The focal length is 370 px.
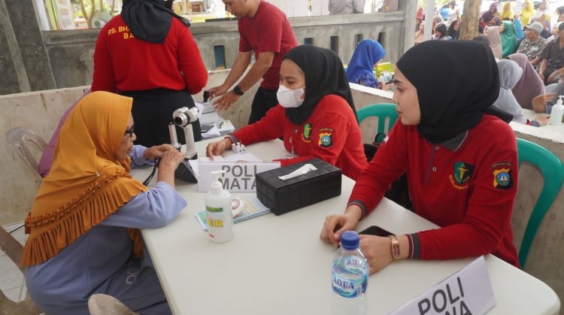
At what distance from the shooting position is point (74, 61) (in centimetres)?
443

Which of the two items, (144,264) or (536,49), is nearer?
(144,264)

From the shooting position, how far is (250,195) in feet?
4.63

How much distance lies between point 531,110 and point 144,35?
10.7 ft

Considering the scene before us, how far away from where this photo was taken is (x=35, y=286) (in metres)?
1.22

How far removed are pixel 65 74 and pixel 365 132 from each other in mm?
3732

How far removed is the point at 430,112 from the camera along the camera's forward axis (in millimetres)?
1115

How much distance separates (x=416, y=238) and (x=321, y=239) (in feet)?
0.88

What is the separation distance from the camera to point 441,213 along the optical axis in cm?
125

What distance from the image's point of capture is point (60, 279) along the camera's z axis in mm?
1225

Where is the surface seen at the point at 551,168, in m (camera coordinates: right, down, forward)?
(0.98, 0.04, 1.34)

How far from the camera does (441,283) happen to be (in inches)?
31.8

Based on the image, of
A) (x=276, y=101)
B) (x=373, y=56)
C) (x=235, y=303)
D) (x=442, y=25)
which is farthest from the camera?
(x=442, y=25)

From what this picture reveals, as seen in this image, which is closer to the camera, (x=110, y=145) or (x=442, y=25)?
(x=110, y=145)

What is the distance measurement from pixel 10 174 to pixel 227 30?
3279mm

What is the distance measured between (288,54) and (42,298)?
138 centimetres

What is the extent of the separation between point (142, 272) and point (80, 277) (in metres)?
0.20

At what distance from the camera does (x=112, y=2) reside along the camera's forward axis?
5727mm

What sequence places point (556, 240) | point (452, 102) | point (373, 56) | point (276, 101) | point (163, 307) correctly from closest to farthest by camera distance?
point (452, 102) < point (163, 307) < point (556, 240) < point (276, 101) < point (373, 56)

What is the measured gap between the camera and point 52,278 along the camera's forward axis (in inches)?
47.7

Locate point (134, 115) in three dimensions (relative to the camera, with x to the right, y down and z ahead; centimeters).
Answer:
(-86, -25, 215)

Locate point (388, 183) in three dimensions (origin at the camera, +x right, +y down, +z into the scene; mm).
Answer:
(394, 95, 1364)

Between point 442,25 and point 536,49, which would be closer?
point 536,49
